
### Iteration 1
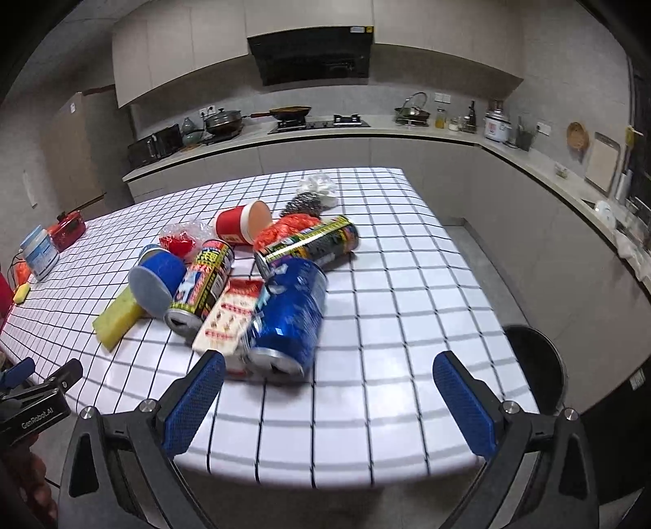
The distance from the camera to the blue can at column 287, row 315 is 0.200 m.
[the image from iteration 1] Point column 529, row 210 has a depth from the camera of 1.071 m.
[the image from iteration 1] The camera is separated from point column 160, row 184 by 1.628 m.

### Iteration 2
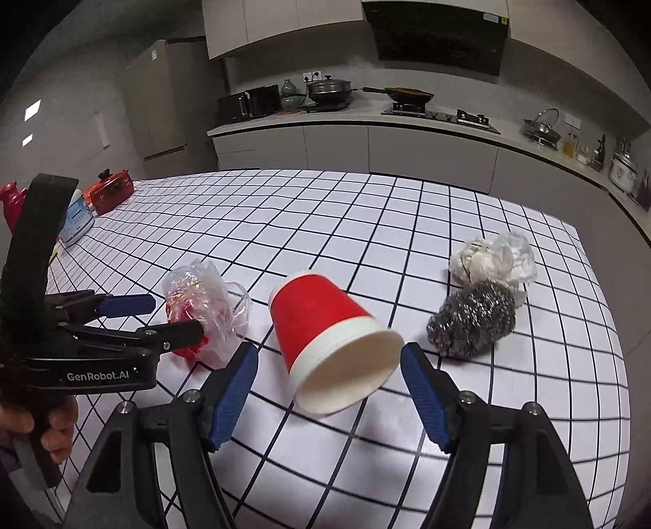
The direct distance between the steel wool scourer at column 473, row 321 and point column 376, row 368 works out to 0.072 m.
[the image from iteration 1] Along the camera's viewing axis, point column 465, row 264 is 0.322 m out.
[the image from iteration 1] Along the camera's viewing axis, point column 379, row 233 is 0.383 m out.
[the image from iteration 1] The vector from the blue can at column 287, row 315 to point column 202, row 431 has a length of 0.136 m.
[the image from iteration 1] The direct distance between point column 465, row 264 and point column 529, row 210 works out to 1.297 m.
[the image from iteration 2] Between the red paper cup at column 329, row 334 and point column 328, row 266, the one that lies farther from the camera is point column 328, row 266.
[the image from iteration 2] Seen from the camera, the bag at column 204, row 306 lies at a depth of 0.164 m.
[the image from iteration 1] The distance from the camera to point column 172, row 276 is 0.256 m.
